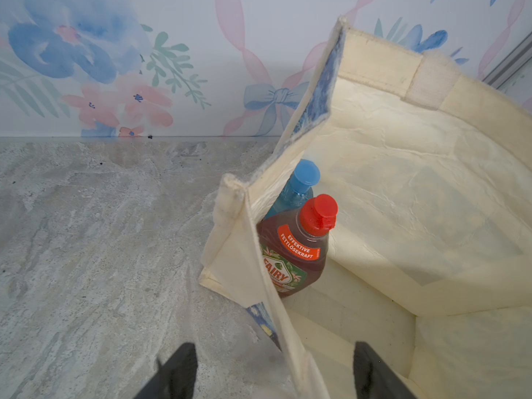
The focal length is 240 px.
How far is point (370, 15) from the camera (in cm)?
38.6
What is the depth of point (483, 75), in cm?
57.9
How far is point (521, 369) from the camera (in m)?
0.243
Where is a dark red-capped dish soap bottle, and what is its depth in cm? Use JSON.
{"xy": [294, 233], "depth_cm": 22.3}
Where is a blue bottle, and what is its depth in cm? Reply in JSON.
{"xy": [296, 193], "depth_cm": 27.2}
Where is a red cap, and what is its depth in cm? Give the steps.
Pixel: (318, 211)
Edge pixels: (304, 229), (334, 200)
Apparent span = sqrt((334 - 304)^2 + (229 - 200)^2) = 42 px
Actual span ≈ 3.4 cm
Distance = focal length * actual span / apparent span = 240 * 3.4 / 42 = 19.4 cm
